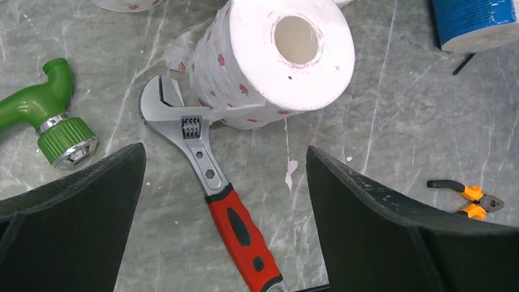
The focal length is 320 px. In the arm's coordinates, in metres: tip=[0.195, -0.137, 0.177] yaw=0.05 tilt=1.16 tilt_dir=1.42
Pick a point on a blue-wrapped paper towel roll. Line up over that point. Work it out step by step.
Blue-wrapped paper towel roll: pixel (486, 15)
Where the gripper would land: (156, 169)
Gap right in the image ≈ 0.387 m
Gap up in the image ≈ 0.202 m
Image right, in the arm's axes = (cos(yaw), sin(yaw)) = (cos(0.05), sin(0.05)) = (0.999, 0.050)
Image up, in the arm's axes = (-sin(yaw), cos(yaw)) = (-0.050, 0.999)
Move = gap right × image right + gap up × image up = 0.387 × (0.999, 0.050) + 0.202 × (-0.050, 0.999) = (0.377, 0.221) m
Target = tip + move = (0.195, -0.137) + (0.377, 0.221) = (0.572, 0.084) m
Distance to move = √(0.377² + 0.221²) = 0.437 m
Lined up before the move (within 0.02 m)? 0.437 ≥ 0.02, so no
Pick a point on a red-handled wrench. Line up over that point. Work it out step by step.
Red-handled wrench: pixel (179, 123)
Where the gripper would land: (156, 169)
Gap right in the image ≈ 0.016 m
Gap up in the image ≈ 0.041 m
Image right, in the arm's axes = (cos(yaw), sin(yaw)) = (cos(0.05), sin(0.05)) = (0.999, 0.050)
Image up, in the arm's axes = (-sin(yaw), cos(yaw)) = (-0.050, 0.999)
Move = gap right × image right + gap up × image up = 0.016 × (0.999, 0.050) + 0.041 × (-0.050, 0.999) = (0.014, 0.042) m
Target = tip + move = (0.195, -0.137) + (0.014, 0.042) = (0.209, -0.095) m
Distance to move = √(0.014² + 0.042²) = 0.044 m
Lined up before the move (within 0.02 m)? 0.044 ≥ 0.02, so no
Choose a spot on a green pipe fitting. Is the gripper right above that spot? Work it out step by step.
Green pipe fitting: pixel (34, 106)
Where the gripper would land: (156, 169)
Gap right in the image ≈ -0.101 m
Gap up in the image ≈ 0.043 m
Image right, in the arm's axes = (cos(yaw), sin(yaw)) = (cos(0.05), sin(0.05)) = (0.999, 0.050)
Image up, in the arm's axes = (-sin(yaw), cos(yaw)) = (-0.050, 0.999)
Move = gap right × image right + gap up × image up = -0.101 × (0.999, 0.050) + 0.043 × (-0.050, 0.999) = (-0.103, 0.038) m
Target = tip + move = (0.195, -0.137) + (-0.103, 0.038) = (0.092, -0.099) m
Distance to move = √((-0.103)² + 0.038²) = 0.110 m
Lined up (within 0.02 m)? 0.110 ≥ 0.02, so no
